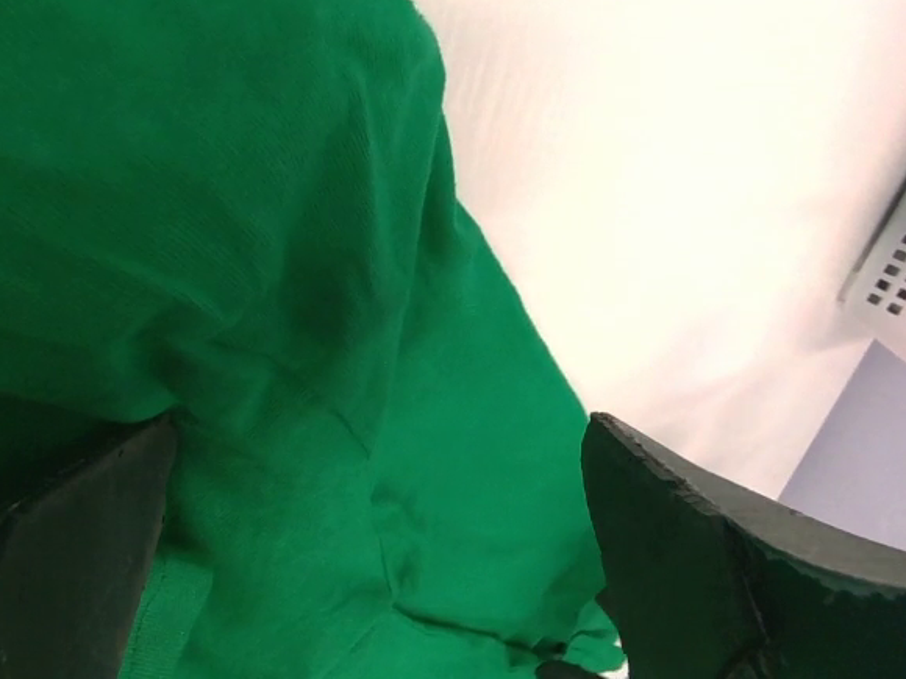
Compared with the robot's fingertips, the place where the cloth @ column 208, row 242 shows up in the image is higher.
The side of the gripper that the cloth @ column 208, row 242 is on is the left.
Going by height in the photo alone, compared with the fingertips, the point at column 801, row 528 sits lower.
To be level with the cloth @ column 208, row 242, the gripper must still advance 0.5 centimeters.
